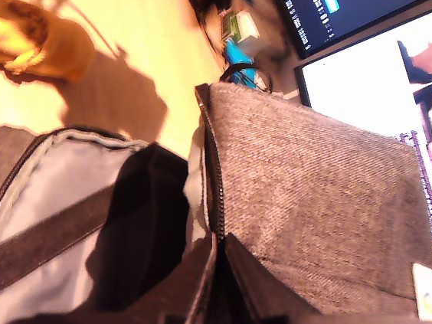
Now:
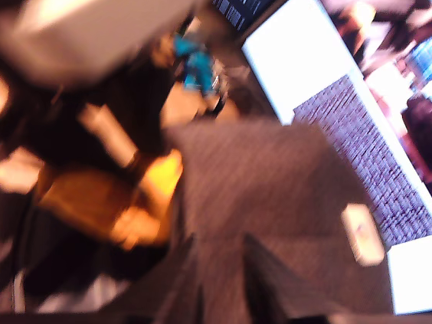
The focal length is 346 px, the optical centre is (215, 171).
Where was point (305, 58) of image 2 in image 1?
[366, 105]
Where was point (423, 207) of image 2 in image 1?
out of view
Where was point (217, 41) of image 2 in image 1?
[265, 60]
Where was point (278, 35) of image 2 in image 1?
[342, 73]
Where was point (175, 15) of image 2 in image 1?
moved
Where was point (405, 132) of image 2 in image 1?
out of view
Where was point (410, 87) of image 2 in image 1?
out of view
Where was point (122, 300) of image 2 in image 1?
on the gripper
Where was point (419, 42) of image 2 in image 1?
out of view
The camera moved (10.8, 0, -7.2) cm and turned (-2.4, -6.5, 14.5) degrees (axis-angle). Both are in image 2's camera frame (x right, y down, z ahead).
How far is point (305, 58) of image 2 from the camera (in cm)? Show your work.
Match in image 1: (366, 105)
Lens distortion: small
Corrected for the turn = (366, 105) rotated by (2.4, 6.5, -14.5) degrees = (392, 42)
Disparity in x = 392 - 305 = 87 px
Pixels from centre = 392 - 215 = 177 px
Depth = (focal length * move right - pixels from centre * move ahead) / disparity = (346 * 10.8 - 177 * (-7.2)) / 87 = (3736.8 - (-1274.4)) / 87 = 5011.2 / 87 = 57.6 cm
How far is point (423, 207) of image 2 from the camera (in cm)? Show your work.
Match in image 1: out of view, so can't triangulate
Depth by eye ~ 50.5 cm
